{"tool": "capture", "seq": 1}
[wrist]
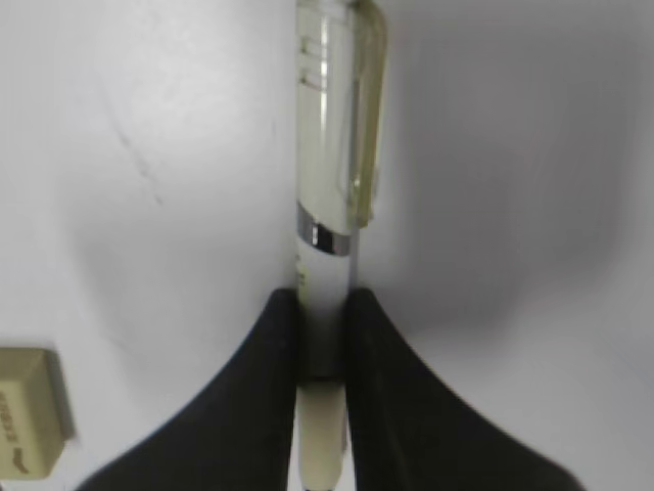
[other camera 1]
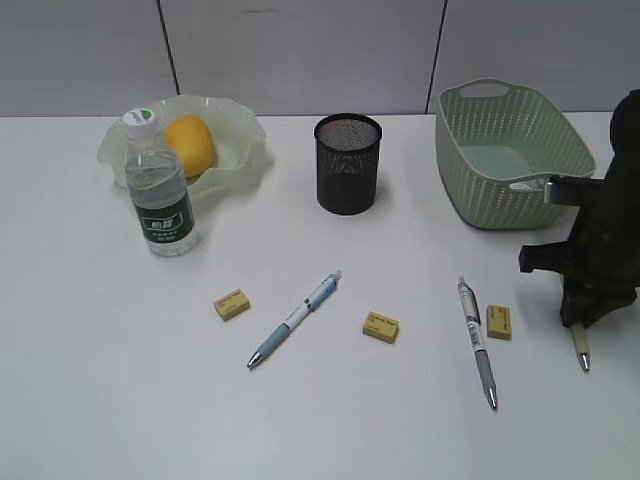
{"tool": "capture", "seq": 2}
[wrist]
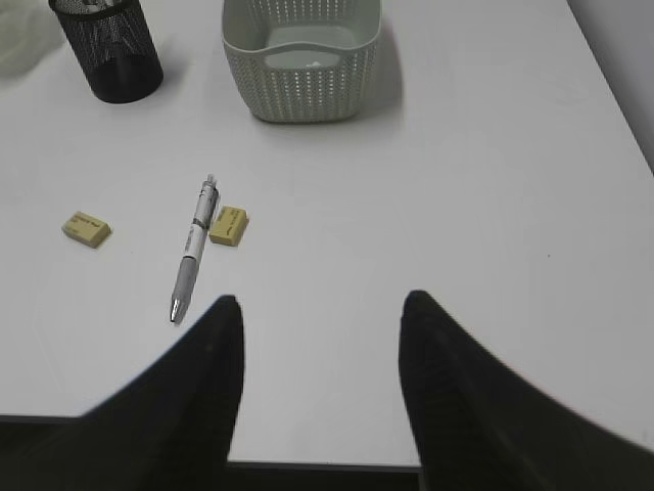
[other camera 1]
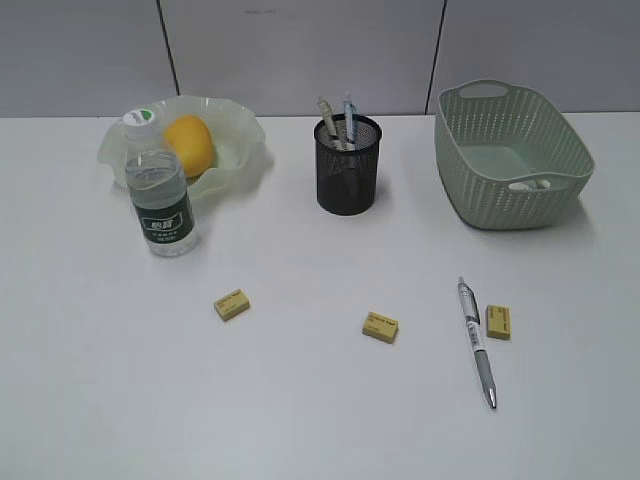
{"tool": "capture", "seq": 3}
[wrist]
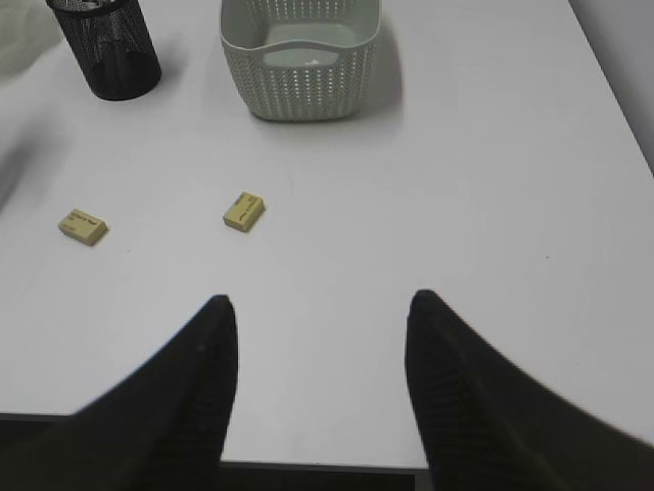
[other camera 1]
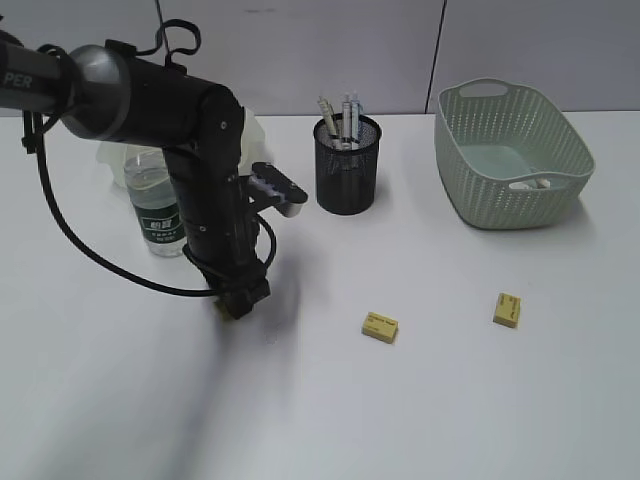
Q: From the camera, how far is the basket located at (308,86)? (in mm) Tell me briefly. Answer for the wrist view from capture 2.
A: The range from the camera to the basket located at (308,86) is 451 millimeters.
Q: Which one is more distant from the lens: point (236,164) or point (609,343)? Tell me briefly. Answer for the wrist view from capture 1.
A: Of point (236,164) and point (609,343), the one farther from the camera is point (609,343).
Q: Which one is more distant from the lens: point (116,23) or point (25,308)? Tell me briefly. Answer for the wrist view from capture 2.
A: As for point (116,23) and point (25,308), the farther away is point (116,23).
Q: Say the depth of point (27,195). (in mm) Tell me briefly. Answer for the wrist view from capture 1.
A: Point (27,195) appears at a camera distance of 100 millimeters.
